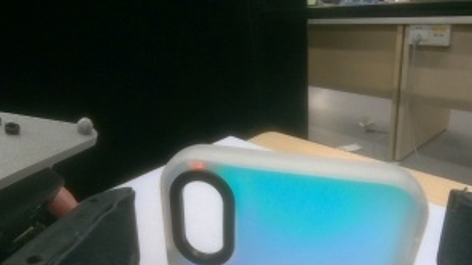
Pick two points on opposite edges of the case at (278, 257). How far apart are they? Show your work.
Actual size ≈ 5.9 cm
Edge pixels: (167, 257), (415, 257)
Size in pixels = 415 - 167 = 248 px
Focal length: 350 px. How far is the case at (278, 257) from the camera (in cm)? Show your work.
Distance from the camera = focal length * actual size / size in pixels = 350 * 5.9 / 248 = 8.3 cm
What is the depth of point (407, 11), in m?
1.32
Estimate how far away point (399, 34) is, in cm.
149.5
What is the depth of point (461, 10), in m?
1.19
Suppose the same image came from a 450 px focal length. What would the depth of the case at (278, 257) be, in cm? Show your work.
Distance from the camera = focal length * actual size / size in pixels = 450 * 5.9 / 248 = 10.7 cm
